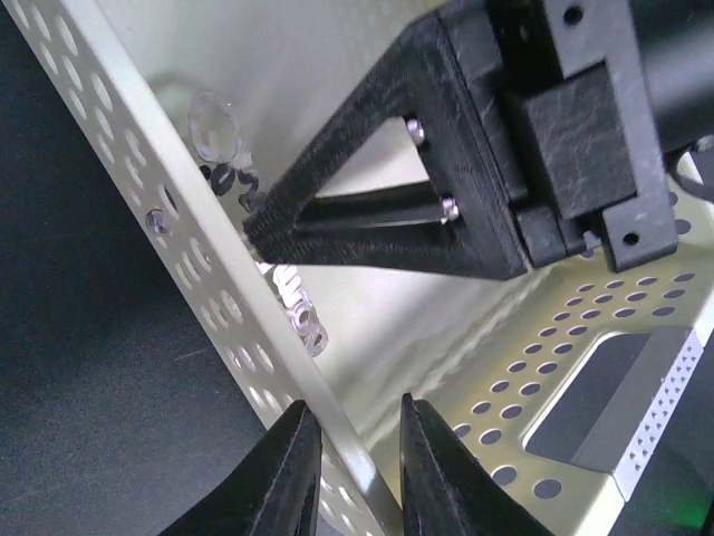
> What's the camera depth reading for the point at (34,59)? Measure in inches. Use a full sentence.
Measured from the camera, the point at (34,59) is 6.1 inches away.
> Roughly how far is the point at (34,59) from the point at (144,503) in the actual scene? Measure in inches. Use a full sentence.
The distance from the point at (34,59) to the point at (144,503) is 6.4 inches.
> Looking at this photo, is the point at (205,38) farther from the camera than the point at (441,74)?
yes
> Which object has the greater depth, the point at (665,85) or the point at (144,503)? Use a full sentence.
Between the point at (665,85) and the point at (144,503), the more distant from the lens is the point at (144,503).
